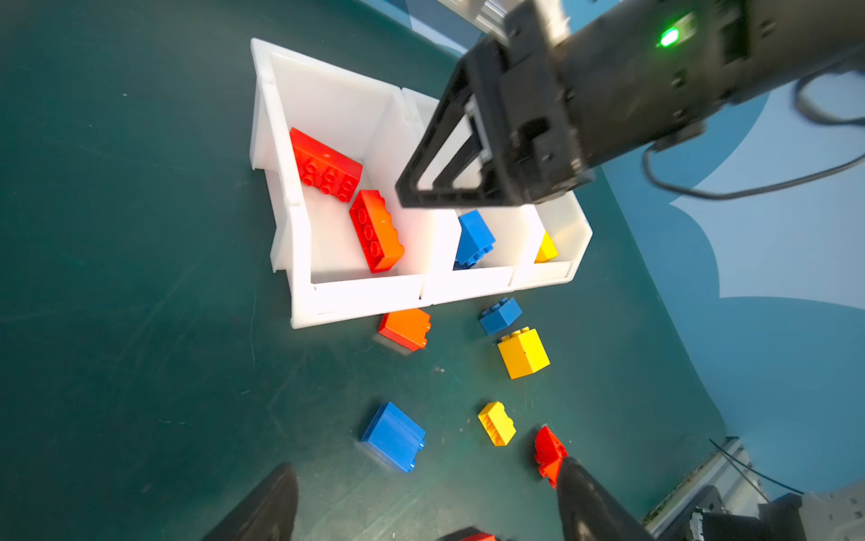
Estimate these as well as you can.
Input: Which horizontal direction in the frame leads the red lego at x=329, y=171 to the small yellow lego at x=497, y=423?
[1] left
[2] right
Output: 2
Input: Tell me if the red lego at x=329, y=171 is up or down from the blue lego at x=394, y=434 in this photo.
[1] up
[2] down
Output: 1
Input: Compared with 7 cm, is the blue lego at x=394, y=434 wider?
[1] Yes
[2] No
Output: 2
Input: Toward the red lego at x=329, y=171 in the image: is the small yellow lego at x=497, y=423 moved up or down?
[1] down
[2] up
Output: 2
